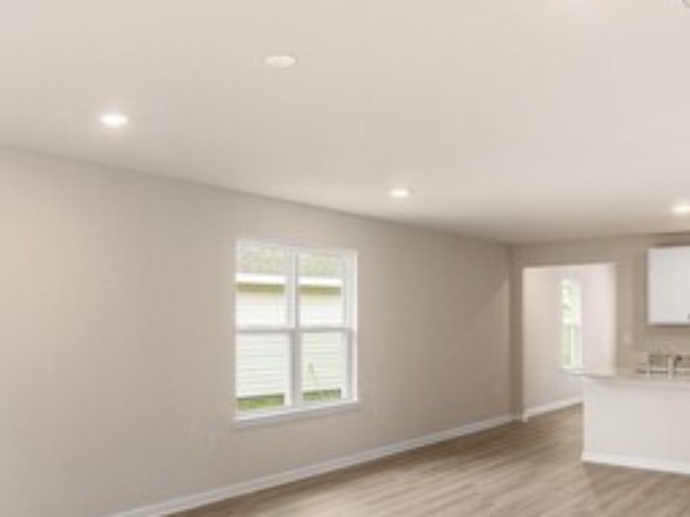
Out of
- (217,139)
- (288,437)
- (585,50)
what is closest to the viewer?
(585,50)

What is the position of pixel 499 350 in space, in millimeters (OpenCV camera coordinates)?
(1996, 1278, 11011)

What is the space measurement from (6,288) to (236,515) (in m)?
2.36

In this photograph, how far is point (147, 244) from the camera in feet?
18.0

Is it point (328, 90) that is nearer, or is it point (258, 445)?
point (328, 90)

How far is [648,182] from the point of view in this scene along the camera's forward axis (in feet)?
21.6

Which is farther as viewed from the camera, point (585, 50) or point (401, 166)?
point (401, 166)

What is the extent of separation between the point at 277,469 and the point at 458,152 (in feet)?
10.2

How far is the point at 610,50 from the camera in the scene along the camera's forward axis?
346 cm

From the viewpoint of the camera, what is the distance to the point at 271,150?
196 inches

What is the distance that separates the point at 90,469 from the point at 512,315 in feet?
24.9

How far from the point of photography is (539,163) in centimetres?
571

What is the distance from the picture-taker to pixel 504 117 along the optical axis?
4463mm

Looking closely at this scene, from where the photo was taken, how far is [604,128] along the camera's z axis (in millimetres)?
4805

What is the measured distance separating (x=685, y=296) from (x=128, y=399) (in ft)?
22.6

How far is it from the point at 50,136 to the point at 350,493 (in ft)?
12.3

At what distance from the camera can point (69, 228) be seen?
4926mm

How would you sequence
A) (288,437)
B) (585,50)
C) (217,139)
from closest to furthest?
(585,50)
(217,139)
(288,437)

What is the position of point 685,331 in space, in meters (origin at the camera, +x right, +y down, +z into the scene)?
(3.90, 0.91, 9.99)

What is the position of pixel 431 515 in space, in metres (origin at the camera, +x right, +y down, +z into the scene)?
(0.60, 1.89, 5.76)

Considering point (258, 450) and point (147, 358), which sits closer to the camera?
point (147, 358)

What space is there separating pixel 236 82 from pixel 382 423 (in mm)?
5243

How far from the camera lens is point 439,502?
20.4ft
